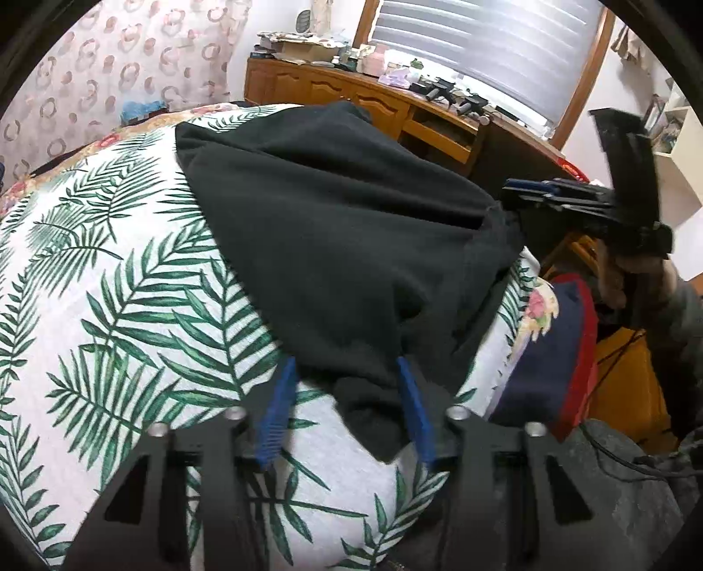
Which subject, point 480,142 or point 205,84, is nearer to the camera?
point 480,142

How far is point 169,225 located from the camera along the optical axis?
0.17 metres

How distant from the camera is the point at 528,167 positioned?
0.60m

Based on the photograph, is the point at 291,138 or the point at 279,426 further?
the point at 291,138

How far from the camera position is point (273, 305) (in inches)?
5.53

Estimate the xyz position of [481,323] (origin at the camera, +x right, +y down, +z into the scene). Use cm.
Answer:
(8.9, 2.1, 16.5)

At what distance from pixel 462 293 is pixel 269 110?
41.2 cm

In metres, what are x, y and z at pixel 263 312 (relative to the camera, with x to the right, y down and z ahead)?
(-0.046, 0.011, 0.141)

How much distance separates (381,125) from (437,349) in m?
1.36

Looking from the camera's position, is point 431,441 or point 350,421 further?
point 350,421

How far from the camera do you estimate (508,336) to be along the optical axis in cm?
18.3

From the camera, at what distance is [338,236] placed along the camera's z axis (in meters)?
0.15

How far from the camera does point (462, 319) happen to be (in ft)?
0.50

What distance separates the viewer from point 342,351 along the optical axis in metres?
0.13

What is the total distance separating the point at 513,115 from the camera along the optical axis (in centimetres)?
101.9

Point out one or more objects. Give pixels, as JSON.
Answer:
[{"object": "leaf-print bedspread", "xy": [110, 286]}]

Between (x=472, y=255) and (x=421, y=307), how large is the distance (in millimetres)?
67

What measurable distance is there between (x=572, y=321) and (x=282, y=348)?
0.73 meters
